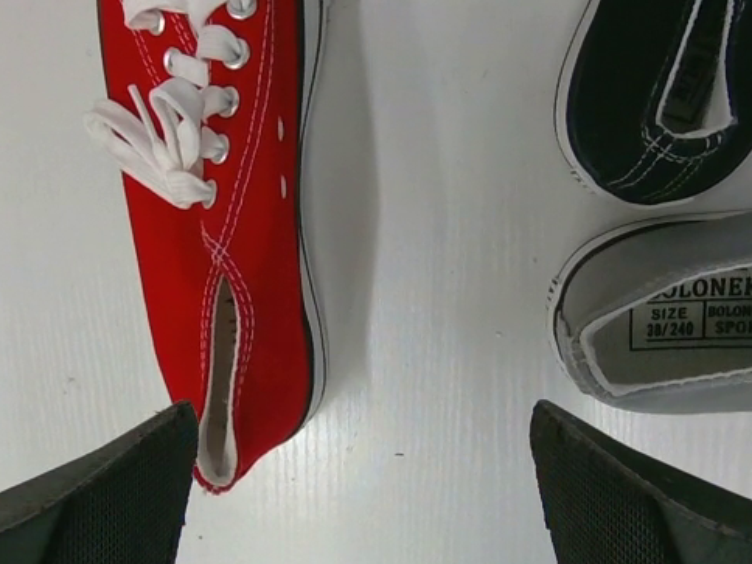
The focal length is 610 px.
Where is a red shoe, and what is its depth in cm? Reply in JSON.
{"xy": [210, 38], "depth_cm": 19.5}
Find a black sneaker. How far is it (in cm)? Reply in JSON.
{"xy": [690, 45], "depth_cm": 15.0}
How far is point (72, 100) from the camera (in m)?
0.266
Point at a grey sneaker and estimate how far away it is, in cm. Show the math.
Position in the image: (724, 313)
Edge pixels: (706, 217), (714, 411)
Span in the image = √((714 - 706)² + (411 - 217)²) = 194 px
Real span ≈ 5.9 cm
Distance = focal length × real span / span in the image = 610 × 5.9 / 194 = 18.6 cm
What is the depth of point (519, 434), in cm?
24.3
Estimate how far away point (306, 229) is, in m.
0.250
